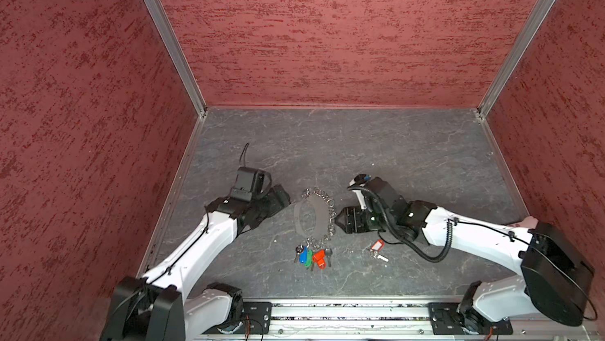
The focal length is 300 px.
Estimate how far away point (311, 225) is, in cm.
91.3
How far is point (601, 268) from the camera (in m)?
0.730
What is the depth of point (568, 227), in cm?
83.8
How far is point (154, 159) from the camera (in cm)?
94.6
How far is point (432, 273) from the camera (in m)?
0.828
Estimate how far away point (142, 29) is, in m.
0.890
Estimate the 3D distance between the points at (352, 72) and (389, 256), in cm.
65.8
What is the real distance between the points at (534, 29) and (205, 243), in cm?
114.0
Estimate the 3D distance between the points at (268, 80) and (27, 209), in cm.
77.7
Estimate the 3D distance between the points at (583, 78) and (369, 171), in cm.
65.7
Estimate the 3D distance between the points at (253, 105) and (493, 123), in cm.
101.6
